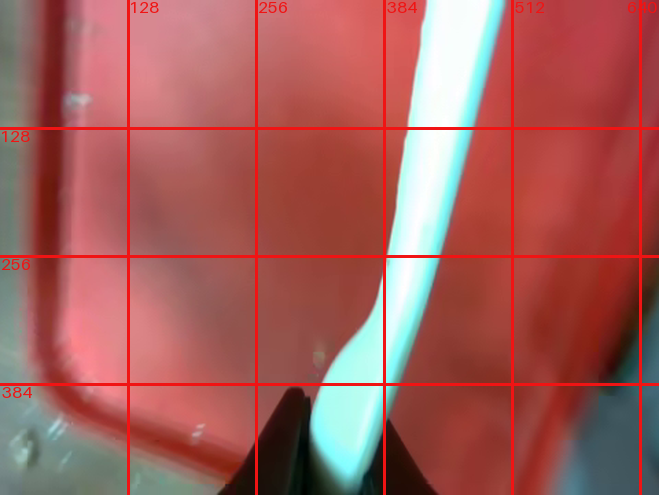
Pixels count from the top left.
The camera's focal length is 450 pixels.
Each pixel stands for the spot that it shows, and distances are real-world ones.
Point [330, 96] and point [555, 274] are 131 millimeters apart.
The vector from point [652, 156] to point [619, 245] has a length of 38 millimeters.
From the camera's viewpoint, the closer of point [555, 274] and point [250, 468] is point [250, 468].
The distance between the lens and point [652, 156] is 175 millimeters.
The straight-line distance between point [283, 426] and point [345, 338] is 160 millimeters.
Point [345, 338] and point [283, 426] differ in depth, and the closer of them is point [283, 426].
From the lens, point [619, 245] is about 189 millimeters away.
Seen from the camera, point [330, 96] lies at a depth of 208 millimeters.
